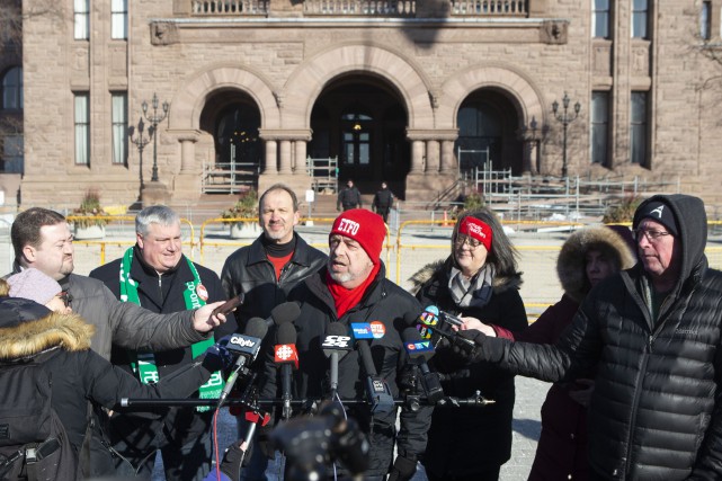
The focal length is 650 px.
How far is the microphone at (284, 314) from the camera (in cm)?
290.4
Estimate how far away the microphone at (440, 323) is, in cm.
296.1
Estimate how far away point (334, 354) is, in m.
2.676
